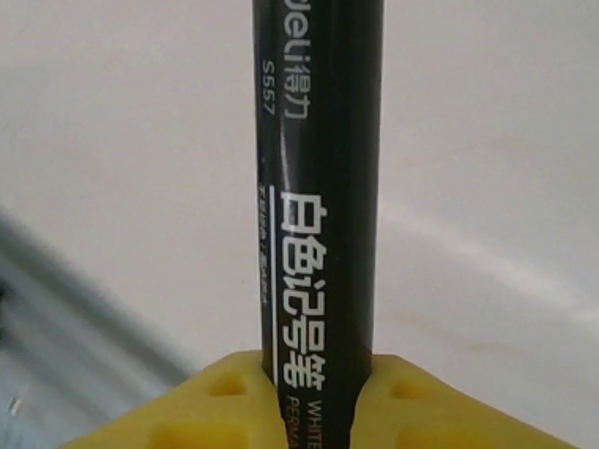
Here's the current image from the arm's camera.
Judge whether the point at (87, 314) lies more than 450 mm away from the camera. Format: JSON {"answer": false}
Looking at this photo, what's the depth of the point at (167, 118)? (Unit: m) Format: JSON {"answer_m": 0.241}
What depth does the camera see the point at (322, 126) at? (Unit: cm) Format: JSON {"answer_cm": 6.4}
